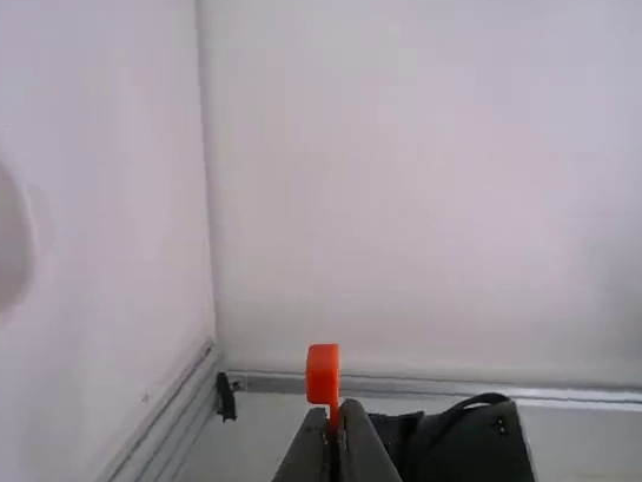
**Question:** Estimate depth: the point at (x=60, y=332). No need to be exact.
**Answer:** 50 centimeters

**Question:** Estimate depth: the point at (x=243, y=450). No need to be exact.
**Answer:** 85 centimeters

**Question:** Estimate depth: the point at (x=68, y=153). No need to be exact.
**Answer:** 52 centimeters

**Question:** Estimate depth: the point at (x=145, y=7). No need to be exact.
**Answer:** 69 centimeters

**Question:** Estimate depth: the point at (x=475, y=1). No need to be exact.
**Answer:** 81 centimeters

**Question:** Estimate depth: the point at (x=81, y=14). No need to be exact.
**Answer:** 54 centimeters

